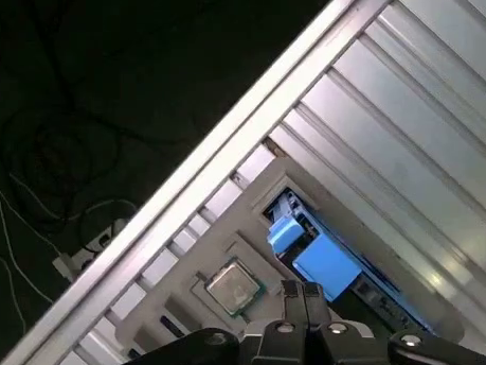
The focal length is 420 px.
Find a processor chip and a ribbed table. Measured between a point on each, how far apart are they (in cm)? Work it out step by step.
Processor chip: pixel (231, 287), depth ≈ 33.3 cm
Ribbed table: pixel (484, 91), depth ≈ 35.4 cm
Gap across the image ≈ 26.5 cm
Depth gap = 35.4 - 33.3 = 2.1 cm
Total distance = √(gap across the image² + depth gap²) = √(26.5² + 2.1²) = 26.6 cm
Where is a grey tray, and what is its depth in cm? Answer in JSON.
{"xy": [182, 282], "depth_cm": 34.4}
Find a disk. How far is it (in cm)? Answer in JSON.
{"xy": [320, 262], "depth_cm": 19.4}
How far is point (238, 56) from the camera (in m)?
1.179
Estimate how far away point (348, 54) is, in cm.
35.2
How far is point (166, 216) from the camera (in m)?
0.353
